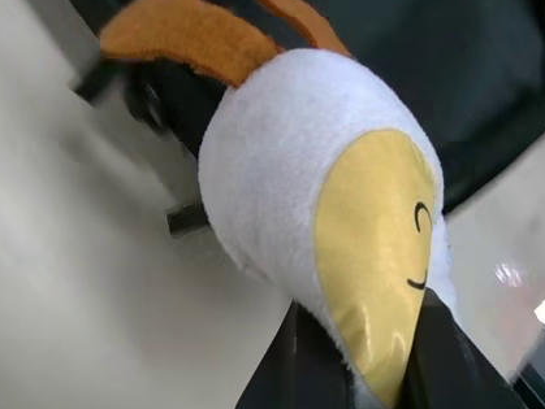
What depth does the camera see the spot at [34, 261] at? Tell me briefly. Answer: 13.7 cm, roughly.
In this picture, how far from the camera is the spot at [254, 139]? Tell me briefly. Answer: About 7.7 cm.
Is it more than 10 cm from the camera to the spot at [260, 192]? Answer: no
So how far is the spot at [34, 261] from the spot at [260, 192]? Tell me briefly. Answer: About 9.0 cm.
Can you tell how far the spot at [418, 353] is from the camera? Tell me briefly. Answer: Close to 6.3 cm.
